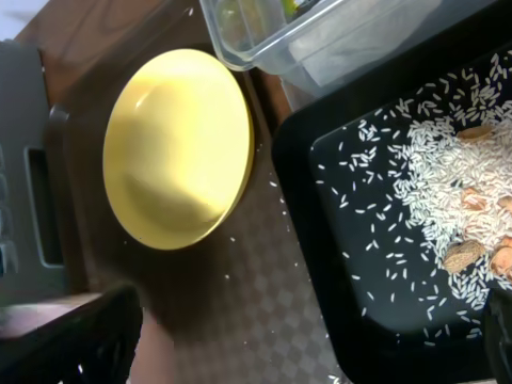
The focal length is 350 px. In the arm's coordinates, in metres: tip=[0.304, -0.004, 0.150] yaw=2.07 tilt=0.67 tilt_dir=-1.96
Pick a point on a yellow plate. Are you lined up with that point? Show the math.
Yellow plate: pixel (177, 144)
Spot straight below the gripper: (411, 259)
Gap right in the picture ≈ -0.215 m
Gap up in the picture ≈ 0.096 m
Picture right, in the arm's axes = (cos(yaw), sin(yaw)) = (cos(2.07), sin(2.07)) = (-0.479, 0.878)
Picture up, in the arm's axes = (-sin(yaw), cos(yaw)) = (-0.878, -0.479)
Move = gap right × picture right + gap up × picture up = -0.215 × (-0.479, 0.878) + 0.096 × (-0.878, -0.479) = (0.019, -0.235) m
Target = tip + move = (0.304, -0.004) + (0.019, -0.235) = (0.323, -0.239) m
Length of the move = √(0.019² + (-0.235)²) = 0.236 m
Lined up (within 0.02 m)? 0.236 ≥ 0.02, so no
